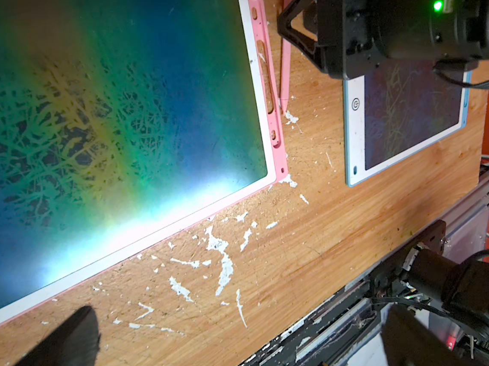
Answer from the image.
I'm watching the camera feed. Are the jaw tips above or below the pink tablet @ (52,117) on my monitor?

In the image, the jaw tips are below the pink tablet @ (52,117).

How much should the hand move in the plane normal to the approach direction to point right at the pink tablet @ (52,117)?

Move the gripper 11.7 centimeters to the left and 2.9 centimeters up.

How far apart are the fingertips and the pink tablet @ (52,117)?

The fingertips are 16.3 centimeters from the pink tablet.

